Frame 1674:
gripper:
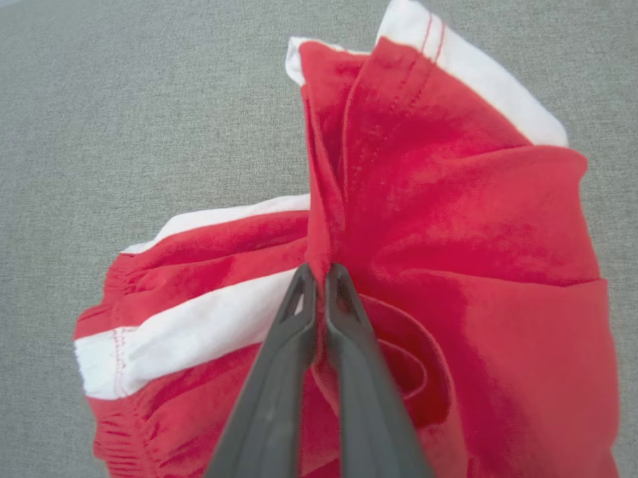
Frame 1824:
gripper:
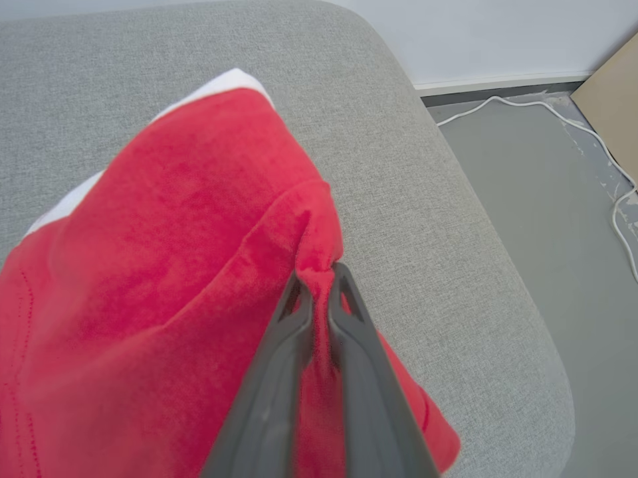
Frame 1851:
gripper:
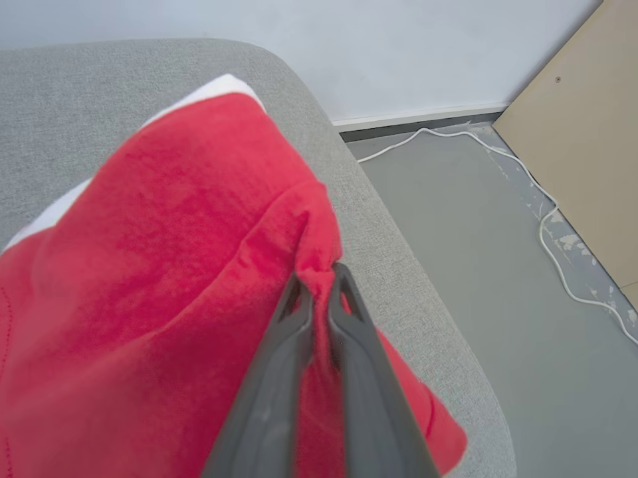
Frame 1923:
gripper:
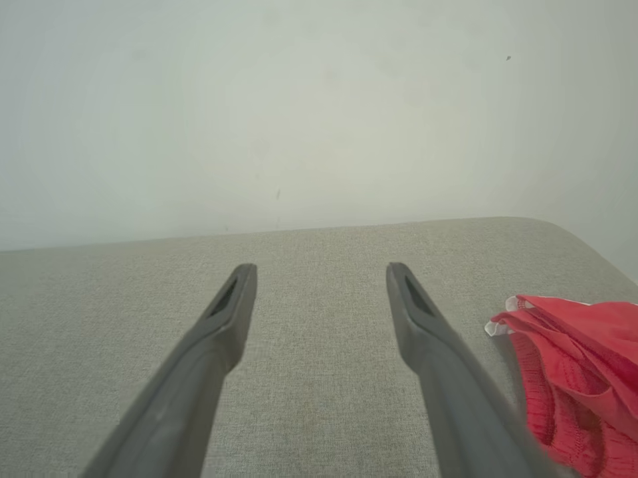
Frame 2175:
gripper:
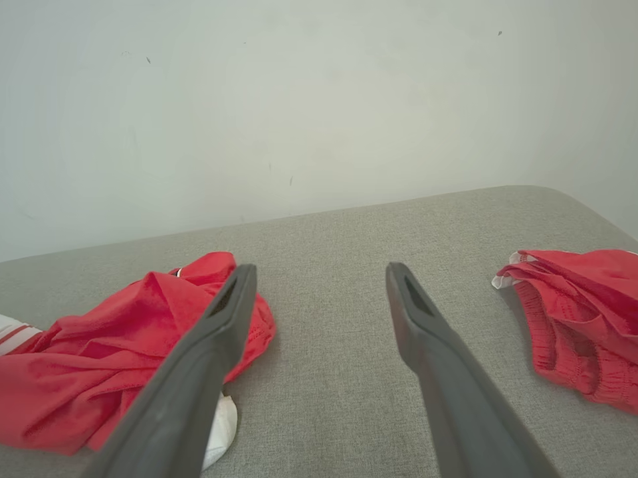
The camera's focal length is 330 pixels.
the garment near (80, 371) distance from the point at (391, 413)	8.8 inches.
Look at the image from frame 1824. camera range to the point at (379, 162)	10.5 inches.
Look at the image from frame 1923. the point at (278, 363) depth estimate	10.6 inches.
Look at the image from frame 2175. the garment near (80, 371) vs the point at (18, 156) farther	The point at (18, 156).
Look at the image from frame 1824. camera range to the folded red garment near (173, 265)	5.3 inches.
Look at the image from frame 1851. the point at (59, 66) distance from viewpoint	10.4 inches.
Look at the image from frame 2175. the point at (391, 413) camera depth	9.2 inches.
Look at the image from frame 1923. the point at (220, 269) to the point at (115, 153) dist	14.4 inches.
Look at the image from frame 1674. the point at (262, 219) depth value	5.3 inches.
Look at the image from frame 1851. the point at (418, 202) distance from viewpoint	29.8 inches.
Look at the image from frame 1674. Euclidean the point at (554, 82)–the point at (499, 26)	1.9 inches.
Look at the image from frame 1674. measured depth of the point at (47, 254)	7.5 inches.
